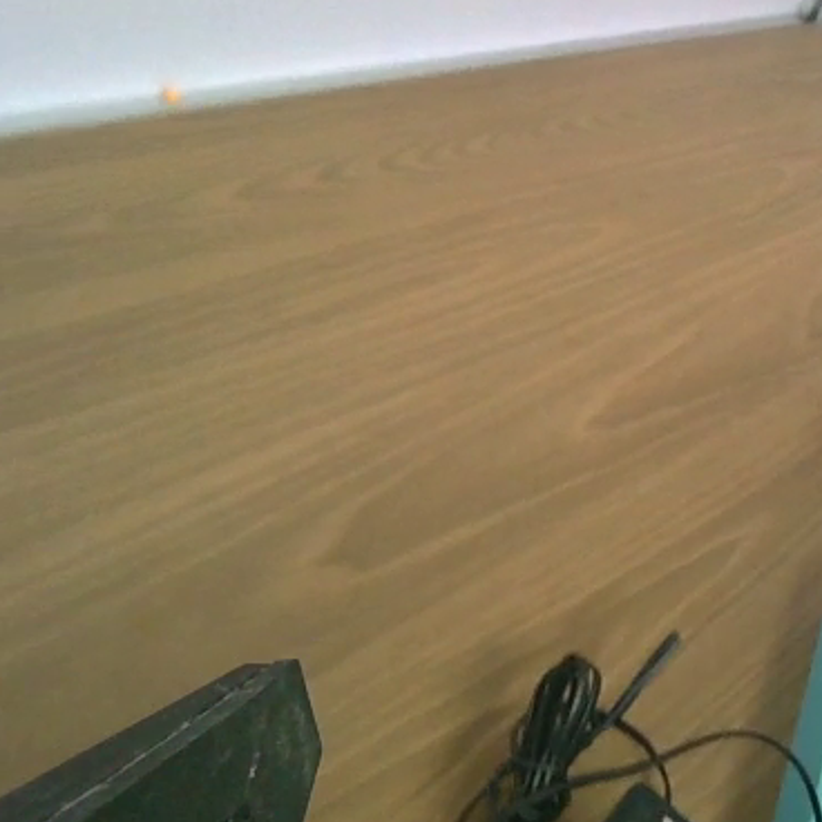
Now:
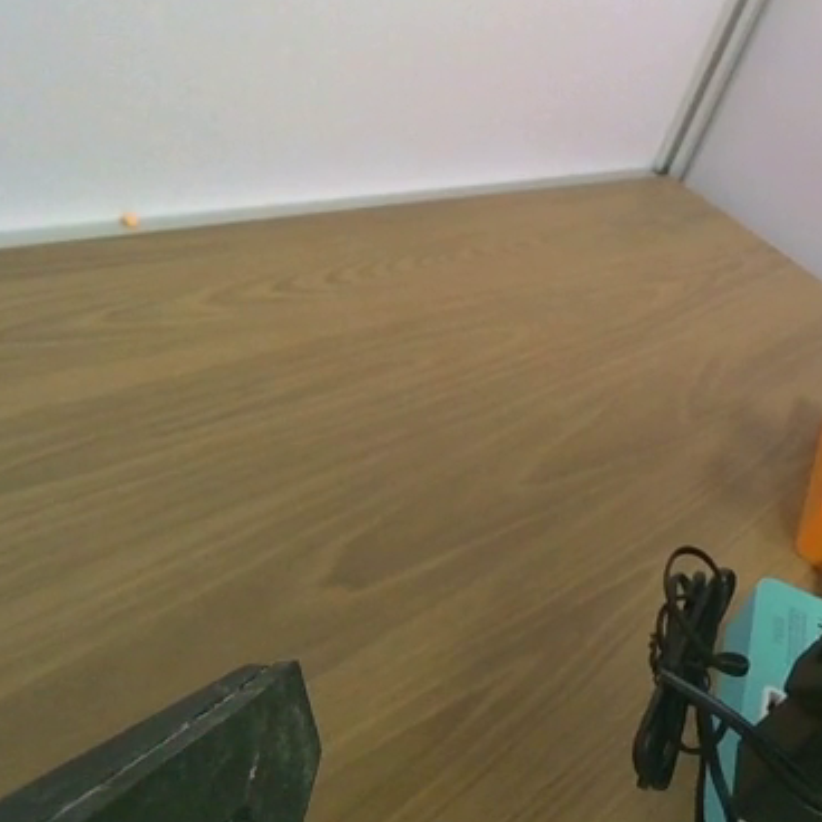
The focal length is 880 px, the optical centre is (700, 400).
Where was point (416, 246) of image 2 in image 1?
[496, 120]
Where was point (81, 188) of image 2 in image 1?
[109, 59]
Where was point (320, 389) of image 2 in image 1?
[355, 306]
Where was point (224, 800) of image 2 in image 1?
on the gripper
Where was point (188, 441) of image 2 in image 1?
[188, 375]
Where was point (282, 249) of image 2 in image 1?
[335, 127]
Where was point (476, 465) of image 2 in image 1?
[532, 403]
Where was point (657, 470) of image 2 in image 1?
[759, 407]
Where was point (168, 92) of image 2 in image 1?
out of view
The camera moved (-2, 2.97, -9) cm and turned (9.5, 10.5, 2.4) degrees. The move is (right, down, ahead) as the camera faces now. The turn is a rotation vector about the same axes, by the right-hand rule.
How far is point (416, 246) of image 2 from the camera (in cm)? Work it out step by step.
In image 1: (496, 120)
Lens distortion: small
Corrected for the turn = (496, 120) rotated by (-9.5, -10.5, -2.4) degrees = (319, 274)
Shift in x = 319 − 416 = -97 px
Pixels from centre = 319 − 700 = -381 px
Depth = (focal length × move right − pixels from centre × move ahead) ÷ shift = (880 × (-2) − (-381) × (-9)) ÷ (-97) = (-1760 − 3429) ÷ (-97) = -5189 ÷ (-97) = 53.5 cm
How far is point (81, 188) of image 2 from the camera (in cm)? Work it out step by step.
In image 1: (109, 59)
Lens distortion: too large to triangulate
Depth by eye ≈ 43.3 cm
